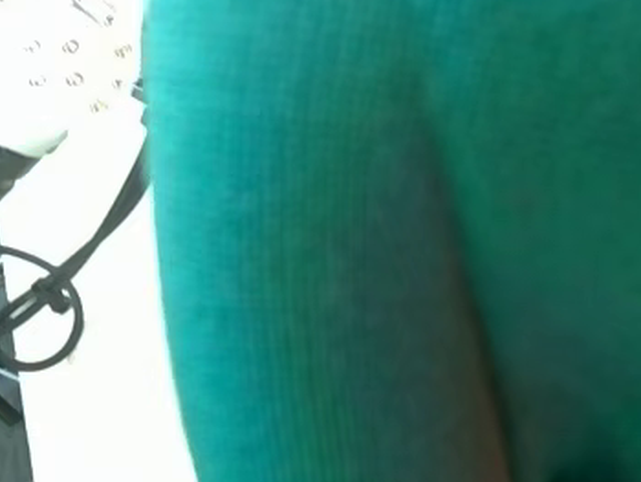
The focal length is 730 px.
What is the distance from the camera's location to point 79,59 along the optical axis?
0.755 feet

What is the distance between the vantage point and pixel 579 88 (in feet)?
0.17

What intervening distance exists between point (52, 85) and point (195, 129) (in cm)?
20.4

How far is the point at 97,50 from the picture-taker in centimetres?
22.9

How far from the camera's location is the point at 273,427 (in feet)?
0.17

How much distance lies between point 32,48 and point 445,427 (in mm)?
214

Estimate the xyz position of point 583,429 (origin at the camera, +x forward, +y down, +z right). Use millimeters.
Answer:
(60, 16, 23)

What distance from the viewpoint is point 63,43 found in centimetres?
22.8

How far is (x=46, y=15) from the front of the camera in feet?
0.74

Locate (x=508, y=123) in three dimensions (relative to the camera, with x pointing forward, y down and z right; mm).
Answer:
(52, -8, 14)

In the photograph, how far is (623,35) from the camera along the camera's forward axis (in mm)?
50

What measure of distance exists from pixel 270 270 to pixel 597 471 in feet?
0.11

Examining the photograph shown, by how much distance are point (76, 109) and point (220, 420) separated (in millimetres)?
207

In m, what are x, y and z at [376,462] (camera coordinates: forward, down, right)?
(0.052, 0.016, 0.004)

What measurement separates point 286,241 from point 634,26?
0.03 m

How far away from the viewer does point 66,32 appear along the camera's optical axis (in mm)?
226

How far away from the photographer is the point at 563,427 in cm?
6.1

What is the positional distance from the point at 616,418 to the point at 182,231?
3.9 cm
